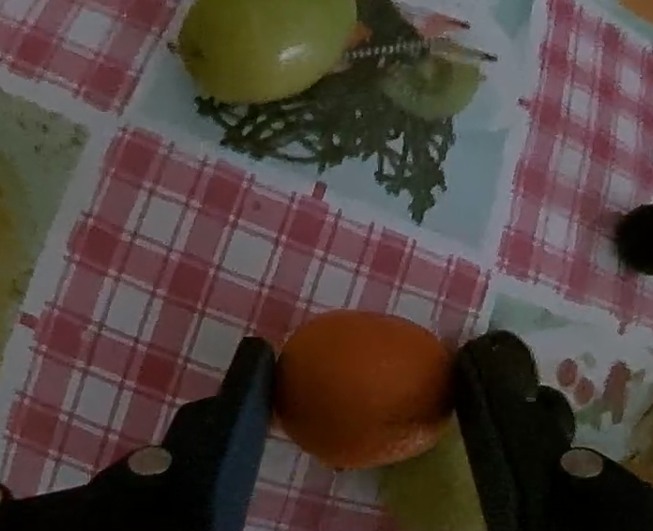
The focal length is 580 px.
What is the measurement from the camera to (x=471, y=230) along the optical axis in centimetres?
18.0

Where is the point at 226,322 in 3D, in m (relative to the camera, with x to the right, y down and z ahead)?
(-0.027, 0.016, 0.157)

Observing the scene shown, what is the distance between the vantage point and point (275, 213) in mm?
164

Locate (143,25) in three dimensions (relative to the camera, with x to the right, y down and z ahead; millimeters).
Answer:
(-56, -71, 157)

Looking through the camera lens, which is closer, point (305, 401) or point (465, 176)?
point (305, 401)

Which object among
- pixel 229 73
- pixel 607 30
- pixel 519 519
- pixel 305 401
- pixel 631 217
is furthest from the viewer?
pixel 607 30

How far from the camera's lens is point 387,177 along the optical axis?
0.174 metres

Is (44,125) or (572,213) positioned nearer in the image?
(44,125)

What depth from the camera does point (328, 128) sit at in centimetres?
17.1

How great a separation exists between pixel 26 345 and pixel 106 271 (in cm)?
3.1

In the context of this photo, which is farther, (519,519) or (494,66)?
(494,66)

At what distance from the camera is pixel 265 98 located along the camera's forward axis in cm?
14.8

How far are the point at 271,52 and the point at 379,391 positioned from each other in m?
0.085

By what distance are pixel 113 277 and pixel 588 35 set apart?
201mm

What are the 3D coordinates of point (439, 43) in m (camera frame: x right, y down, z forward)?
(0.039, -0.076, 0.185)

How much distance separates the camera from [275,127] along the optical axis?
0.545 ft

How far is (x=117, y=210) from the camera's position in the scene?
0.151 meters

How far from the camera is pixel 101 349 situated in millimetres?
146

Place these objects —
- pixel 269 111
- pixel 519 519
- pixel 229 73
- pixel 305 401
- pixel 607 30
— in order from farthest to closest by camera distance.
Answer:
pixel 607 30 → pixel 269 111 → pixel 229 73 → pixel 305 401 → pixel 519 519

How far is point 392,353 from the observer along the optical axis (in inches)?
4.44

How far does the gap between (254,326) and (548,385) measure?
3.96 inches

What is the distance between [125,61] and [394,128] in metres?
0.086

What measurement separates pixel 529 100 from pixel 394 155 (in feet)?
0.194
